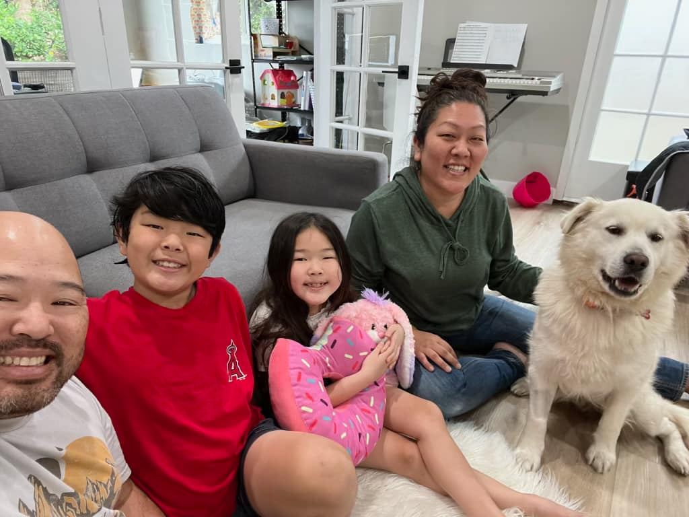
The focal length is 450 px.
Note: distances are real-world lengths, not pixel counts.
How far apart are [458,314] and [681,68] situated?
319 centimetres

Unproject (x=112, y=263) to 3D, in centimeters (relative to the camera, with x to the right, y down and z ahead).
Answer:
(-74, 2, 143)

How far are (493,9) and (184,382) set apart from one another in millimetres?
3959

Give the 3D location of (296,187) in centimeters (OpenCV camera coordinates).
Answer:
(-24, -35, 222)

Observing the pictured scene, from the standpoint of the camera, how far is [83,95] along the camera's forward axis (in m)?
1.65

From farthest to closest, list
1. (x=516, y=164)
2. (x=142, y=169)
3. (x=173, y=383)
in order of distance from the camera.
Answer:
1. (x=516, y=164)
2. (x=142, y=169)
3. (x=173, y=383)

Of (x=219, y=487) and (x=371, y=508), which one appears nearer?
(x=219, y=487)

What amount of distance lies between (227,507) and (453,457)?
0.54 meters

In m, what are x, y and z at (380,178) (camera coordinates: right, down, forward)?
(0.17, -0.38, 2.14)

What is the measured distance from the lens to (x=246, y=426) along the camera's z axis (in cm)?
93

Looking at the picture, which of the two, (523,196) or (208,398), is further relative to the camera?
(523,196)

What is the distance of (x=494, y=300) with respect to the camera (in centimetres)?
165

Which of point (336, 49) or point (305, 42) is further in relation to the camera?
point (305, 42)

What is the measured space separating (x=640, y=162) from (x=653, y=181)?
0.79 m

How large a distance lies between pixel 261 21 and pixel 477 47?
194cm

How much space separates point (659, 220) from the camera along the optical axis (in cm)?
110

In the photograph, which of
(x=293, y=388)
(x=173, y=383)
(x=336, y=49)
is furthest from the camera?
(x=336, y=49)

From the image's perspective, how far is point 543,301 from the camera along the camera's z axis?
4.22 ft

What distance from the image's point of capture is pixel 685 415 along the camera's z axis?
137cm

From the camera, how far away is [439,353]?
1.38 m

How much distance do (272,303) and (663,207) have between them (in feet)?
7.59

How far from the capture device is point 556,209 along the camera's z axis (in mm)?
3711

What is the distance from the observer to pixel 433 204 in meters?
1.38
